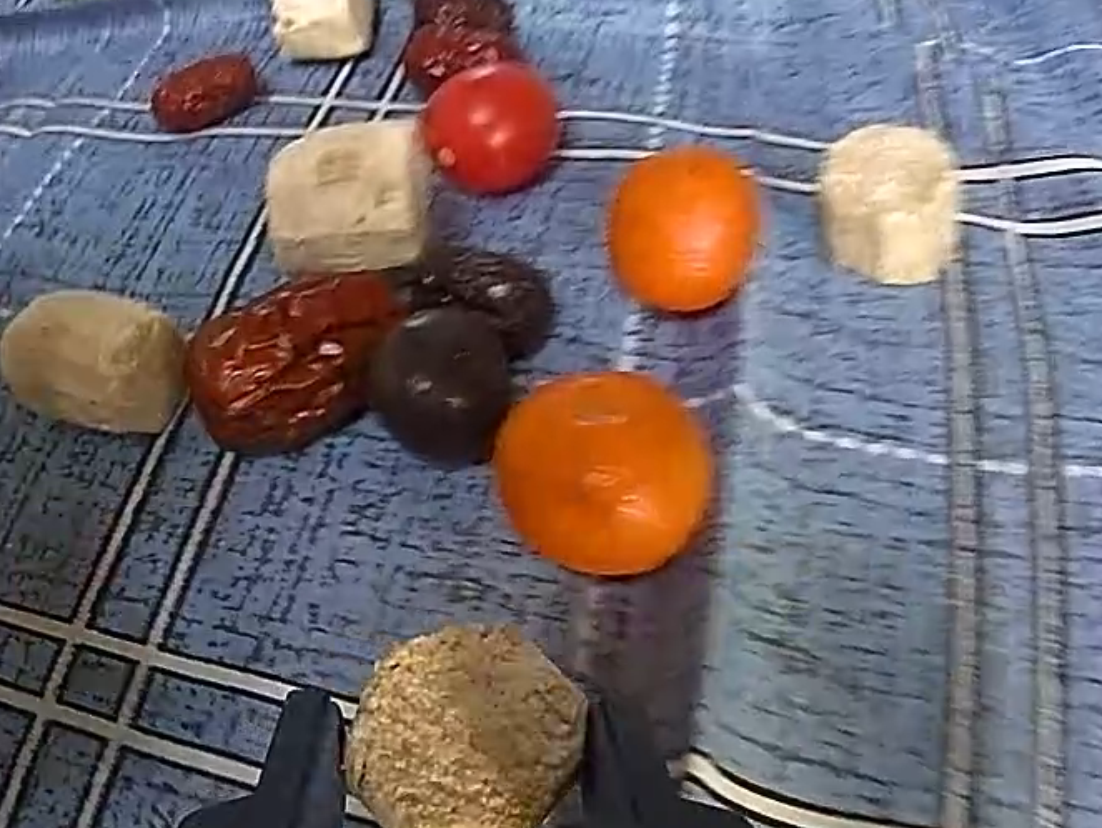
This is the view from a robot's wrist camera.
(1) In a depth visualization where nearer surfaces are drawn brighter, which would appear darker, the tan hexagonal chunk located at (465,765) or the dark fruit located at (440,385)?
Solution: the dark fruit
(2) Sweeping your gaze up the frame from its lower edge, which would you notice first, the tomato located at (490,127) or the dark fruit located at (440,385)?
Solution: the dark fruit
